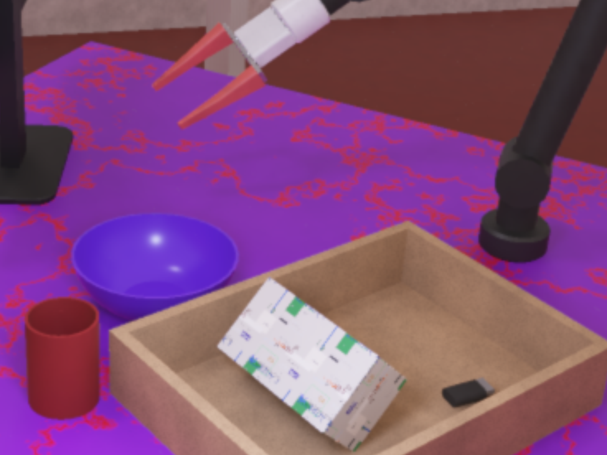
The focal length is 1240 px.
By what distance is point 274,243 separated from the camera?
152.4 cm

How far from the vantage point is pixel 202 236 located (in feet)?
4.698

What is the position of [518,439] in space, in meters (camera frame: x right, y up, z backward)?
(0.206, -0.203, -1.197)

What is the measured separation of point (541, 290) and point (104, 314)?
509 millimetres

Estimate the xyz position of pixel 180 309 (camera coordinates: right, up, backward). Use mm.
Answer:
(-123, -81, -1249)

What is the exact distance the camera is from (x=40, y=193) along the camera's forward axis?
1.573 meters

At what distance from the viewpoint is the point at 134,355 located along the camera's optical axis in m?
1.181

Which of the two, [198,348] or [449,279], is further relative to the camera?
[449,279]

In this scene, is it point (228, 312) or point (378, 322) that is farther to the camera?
point (378, 322)

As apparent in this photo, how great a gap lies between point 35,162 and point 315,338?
617 millimetres

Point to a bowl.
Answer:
(152, 262)

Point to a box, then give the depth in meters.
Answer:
[312,365], 1.176 meters

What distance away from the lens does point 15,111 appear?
1589 mm

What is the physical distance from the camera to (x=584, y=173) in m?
1.749

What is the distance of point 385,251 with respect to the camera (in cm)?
141.4

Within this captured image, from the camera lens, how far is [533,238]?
1.507m

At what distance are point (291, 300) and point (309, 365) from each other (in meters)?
0.075

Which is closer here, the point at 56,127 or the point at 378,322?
the point at 378,322

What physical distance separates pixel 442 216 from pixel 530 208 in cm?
14.4

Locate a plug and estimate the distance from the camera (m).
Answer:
(467,393), 1.258 m
